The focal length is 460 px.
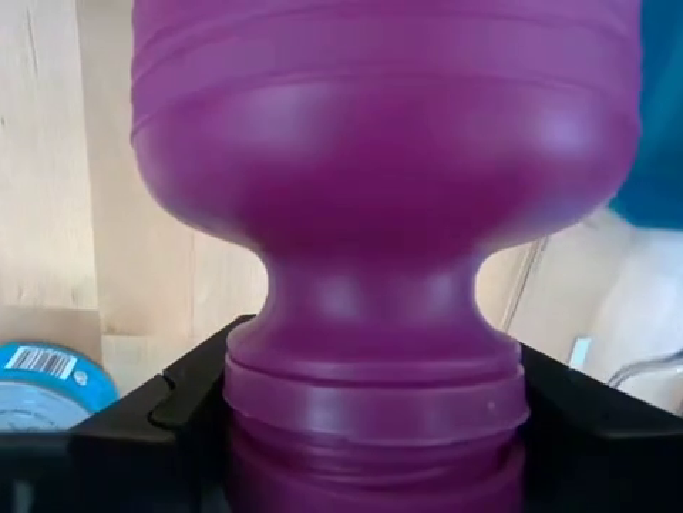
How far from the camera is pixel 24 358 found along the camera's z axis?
0.713ft

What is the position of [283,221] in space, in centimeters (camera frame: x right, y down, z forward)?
(-0.8, -0.5, 6.2)

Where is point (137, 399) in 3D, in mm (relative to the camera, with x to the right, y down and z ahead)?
(-29, 20, 64)

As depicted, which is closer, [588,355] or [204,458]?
[204,458]

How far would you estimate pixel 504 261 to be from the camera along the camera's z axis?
10.13 inches

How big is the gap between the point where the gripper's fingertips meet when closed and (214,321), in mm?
152

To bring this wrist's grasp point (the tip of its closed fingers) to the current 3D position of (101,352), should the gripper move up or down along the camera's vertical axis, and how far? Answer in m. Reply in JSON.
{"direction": "down", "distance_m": 0.034}

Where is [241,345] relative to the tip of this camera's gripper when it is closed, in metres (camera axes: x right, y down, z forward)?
(-0.019, -0.004, -0.040)

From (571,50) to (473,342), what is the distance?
40 mm

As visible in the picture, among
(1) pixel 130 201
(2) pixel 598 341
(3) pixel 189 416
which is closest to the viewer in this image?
(3) pixel 189 416

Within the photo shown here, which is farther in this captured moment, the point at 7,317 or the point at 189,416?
the point at 7,317

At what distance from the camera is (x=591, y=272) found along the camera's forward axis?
10.62 inches

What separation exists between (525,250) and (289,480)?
0.224 meters

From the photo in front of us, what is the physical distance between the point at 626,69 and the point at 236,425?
0.252 ft

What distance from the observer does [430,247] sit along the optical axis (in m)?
0.064

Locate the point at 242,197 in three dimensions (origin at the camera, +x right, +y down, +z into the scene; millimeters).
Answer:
(-13, -8, 62)

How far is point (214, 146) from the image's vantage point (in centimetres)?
6.1

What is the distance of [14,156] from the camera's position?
19.0 centimetres

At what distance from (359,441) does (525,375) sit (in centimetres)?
3.1

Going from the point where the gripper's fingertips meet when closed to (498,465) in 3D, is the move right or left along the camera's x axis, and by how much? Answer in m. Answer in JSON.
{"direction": "right", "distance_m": 0.019}

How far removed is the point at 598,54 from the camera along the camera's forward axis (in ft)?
0.202

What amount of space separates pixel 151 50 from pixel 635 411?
0.085 meters

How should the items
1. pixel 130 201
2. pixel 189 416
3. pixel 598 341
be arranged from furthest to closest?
pixel 598 341 → pixel 130 201 → pixel 189 416

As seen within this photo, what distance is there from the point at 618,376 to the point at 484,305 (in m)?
0.119

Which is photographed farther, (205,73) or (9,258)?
(9,258)

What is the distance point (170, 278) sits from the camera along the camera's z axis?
22.7 centimetres

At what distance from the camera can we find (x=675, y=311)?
0.961ft
